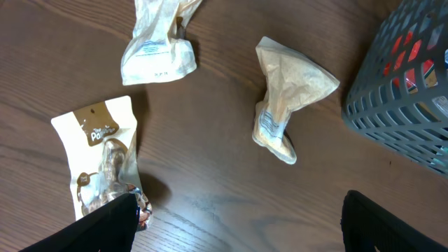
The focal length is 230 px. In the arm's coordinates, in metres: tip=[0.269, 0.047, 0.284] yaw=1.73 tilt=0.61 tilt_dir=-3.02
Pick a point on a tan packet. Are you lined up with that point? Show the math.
Tan packet: at (302, 83)
Spot straight below the gripper: (220, 172)
Gap right in the picture ≈ 0.133 m
Gap up in the picture ≈ 0.145 m
Picture right, in the arm's axes = (cos(yaw), sin(yaw)) = (cos(1.73), sin(1.73)) = (-0.159, 0.987)
Picture up, in the arm's axes = (-sin(yaw), cos(yaw)) = (-0.987, -0.159)
Move = gap right × picture right + gap up × picture up = 0.133 × (-0.159, 0.987) + 0.145 × (-0.987, -0.159) = (-0.164, 0.108) m
Goal = tip + move = (0.269, 0.047) + (-0.164, 0.108) = (0.105, 0.155) m
Length of the move = √((-0.164)² + 0.108²) = 0.196 m
Lined up (within 0.02 m)? 0.196 ≥ 0.02, so no
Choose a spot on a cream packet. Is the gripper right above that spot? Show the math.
Cream packet: at (157, 59)
Spot straight below the gripper: (220, 172)
Gap right in the picture ≈ -0.102 m
Gap up in the picture ≈ 0.177 m
Picture right, in the arm's axes = (cos(yaw), sin(yaw)) = (cos(1.73), sin(1.73)) = (-0.159, 0.987)
Picture up, in the arm's axes = (-sin(yaw), cos(yaw)) = (-0.987, -0.159)
Move = gap right × picture right + gap up × picture up = -0.102 × (-0.159, 0.987) + 0.177 × (-0.987, -0.159) = (-0.158, -0.129) m
Goal = tip + move = (0.269, 0.047) + (-0.158, -0.129) = (0.111, -0.082) m
Length of the move = √((-0.158)² + (-0.129)²) = 0.204 m
Lined up (within 0.02 m)? 0.204 ≥ 0.02, so no
